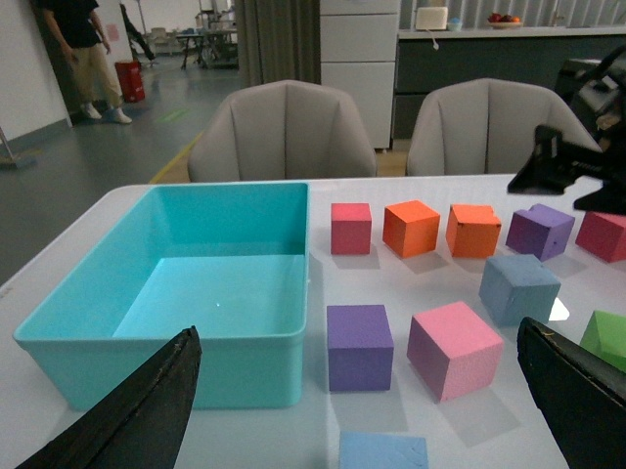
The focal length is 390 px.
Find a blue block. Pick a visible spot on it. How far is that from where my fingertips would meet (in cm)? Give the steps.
Where the fingertips would meet: pixel (346, 322), depth ~ 10.2 cm
Blue block: pixel (362, 449), depth ~ 26.8 cm
Forward = object depth - fingertip depth = 26.8 - 10.2 = 16.6 cm
Right of the fingertips ~ 2.5 cm
Down from the fingertips ~ 12.4 cm
Straight-line distance = sqrt(forward**2 + right**2 + down**2) = sqrt(16.6**2 + 2.5**2 + 12.4**2) = 20.9 cm
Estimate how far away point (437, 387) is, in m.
0.361
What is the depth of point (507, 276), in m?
0.434
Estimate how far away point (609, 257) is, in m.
0.552
